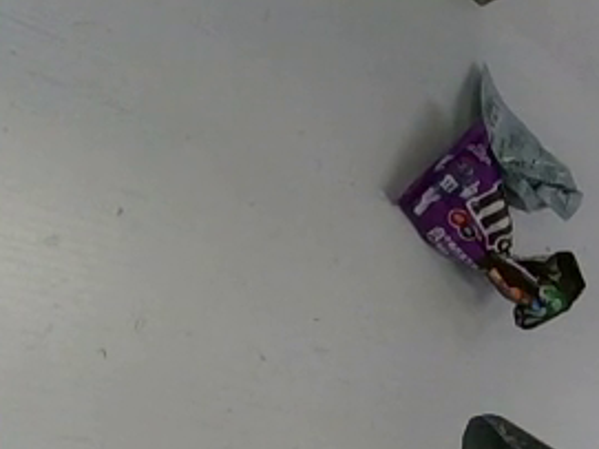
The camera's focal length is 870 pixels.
Pixel 270,443 sits 38.6 cm from the camera.
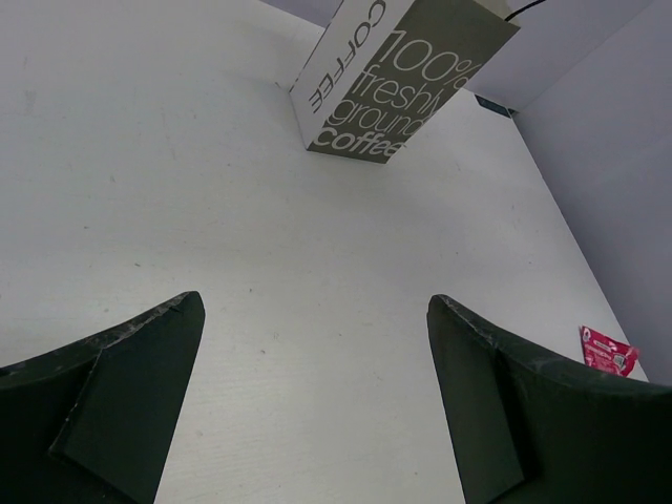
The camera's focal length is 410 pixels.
Pixel 162,59 sits 44.0 cm from the camera.
